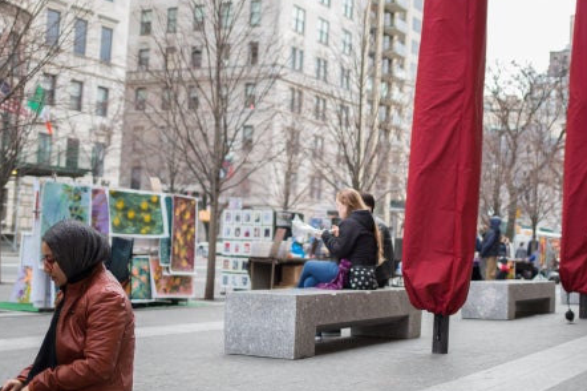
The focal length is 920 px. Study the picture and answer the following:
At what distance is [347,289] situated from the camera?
10611mm

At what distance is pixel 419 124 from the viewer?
32.5 ft

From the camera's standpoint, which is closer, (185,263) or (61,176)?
(185,263)

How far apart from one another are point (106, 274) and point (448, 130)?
5.54m

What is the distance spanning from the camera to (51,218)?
1489cm

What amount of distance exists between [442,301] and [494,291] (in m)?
5.59

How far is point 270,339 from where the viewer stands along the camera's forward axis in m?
9.29

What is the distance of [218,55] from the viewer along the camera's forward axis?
19.7 m

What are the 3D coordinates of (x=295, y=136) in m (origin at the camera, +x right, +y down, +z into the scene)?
(0.10, -2.72, 42.30)

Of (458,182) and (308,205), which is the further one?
(308,205)

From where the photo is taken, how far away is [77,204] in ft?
49.7

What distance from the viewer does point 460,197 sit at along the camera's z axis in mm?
9764

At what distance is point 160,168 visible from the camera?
58231 mm

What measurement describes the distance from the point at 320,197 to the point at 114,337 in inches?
2446

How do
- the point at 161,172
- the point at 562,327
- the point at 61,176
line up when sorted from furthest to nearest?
1. the point at 161,172
2. the point at 61,176
3. the point at 562,327

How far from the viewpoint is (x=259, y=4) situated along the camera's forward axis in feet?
193

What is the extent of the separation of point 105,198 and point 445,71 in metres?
7.60

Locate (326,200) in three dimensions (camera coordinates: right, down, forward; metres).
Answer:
(2.41, 0.34, 67.77)

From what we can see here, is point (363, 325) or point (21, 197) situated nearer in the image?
point (363, 325)

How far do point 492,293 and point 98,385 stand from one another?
1104 cm

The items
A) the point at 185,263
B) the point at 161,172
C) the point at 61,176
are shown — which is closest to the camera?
the point at 185,263

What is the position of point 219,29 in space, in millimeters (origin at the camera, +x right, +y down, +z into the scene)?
(-1588, -3569, 19890)

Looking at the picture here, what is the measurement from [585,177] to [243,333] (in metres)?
6.82
